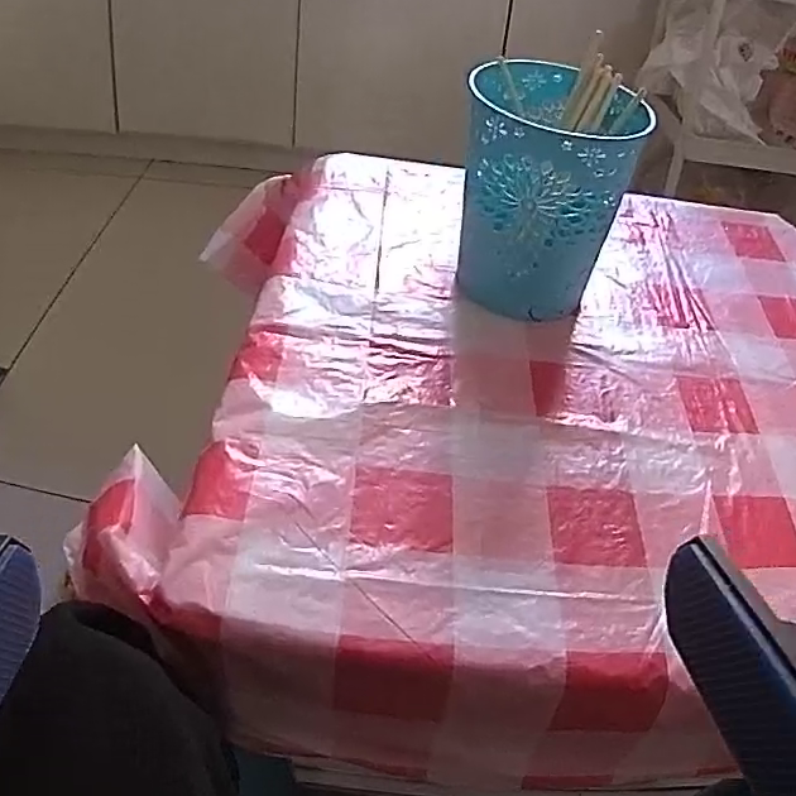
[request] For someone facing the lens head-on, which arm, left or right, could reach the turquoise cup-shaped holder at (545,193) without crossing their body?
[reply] left
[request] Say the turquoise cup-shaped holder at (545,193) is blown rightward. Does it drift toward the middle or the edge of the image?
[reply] the edge
